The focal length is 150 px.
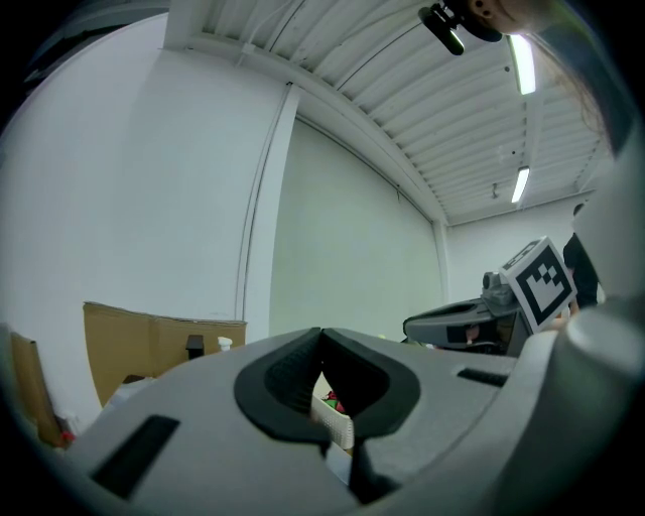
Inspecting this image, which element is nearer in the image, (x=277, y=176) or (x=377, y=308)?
(x=277, y=176)

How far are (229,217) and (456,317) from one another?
0.698 meters

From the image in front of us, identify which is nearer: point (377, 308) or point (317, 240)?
point (317, 240)

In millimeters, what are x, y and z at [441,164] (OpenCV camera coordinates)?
(2011, -1521, 1925)

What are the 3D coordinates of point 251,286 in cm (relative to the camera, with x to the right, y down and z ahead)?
(-26.0, 11.6, 52.6)

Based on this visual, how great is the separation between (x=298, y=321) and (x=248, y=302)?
40.9 cm

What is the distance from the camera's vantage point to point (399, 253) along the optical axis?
1733 millimetres

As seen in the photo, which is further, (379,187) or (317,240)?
(379,187)

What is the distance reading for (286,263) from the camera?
852mm

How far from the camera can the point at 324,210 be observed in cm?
110.2

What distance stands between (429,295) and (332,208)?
233.0cm

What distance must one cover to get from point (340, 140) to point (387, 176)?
92.6cm

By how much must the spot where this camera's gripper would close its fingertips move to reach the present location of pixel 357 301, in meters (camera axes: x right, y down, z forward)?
(0.270, 0.312, 1.035)

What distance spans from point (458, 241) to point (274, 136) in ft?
15.443

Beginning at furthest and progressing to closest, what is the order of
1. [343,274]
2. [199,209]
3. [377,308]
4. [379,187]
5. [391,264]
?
[379,187]
[391,264]
[377,308]
[343,274]
[199,209]

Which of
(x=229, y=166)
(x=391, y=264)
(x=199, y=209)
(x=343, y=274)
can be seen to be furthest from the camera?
(x=391, y=264)

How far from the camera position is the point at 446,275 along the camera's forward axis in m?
2.705

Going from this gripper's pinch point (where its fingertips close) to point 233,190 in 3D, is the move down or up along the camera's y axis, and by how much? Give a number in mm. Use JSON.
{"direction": "up", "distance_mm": 328}

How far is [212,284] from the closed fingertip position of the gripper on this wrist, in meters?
0.536

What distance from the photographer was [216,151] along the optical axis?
0.530 metres

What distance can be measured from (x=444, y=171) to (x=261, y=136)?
299.4cm

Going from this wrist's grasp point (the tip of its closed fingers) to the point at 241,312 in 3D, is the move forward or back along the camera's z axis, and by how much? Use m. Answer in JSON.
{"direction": "forward", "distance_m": 0.388}

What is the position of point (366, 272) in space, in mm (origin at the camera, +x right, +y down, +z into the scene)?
(383, 149, 1271)

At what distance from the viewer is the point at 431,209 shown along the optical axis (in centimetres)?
278.6

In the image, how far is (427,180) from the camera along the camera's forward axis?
2.378 meters

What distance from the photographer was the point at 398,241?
5.807 ft

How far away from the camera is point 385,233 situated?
5.243 feet
